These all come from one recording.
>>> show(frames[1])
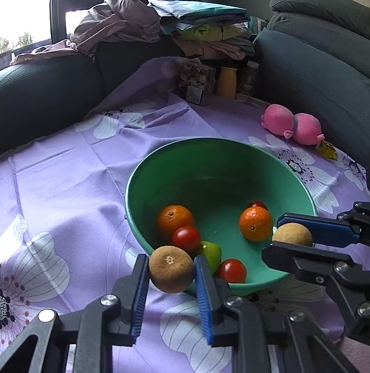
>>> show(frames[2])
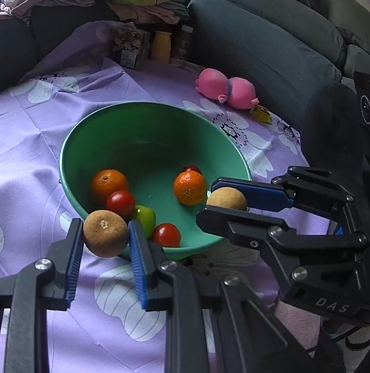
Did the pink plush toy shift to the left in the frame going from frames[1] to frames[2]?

Yes.

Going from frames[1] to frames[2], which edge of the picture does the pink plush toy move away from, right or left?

Right.

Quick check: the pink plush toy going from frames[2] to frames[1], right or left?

Right.

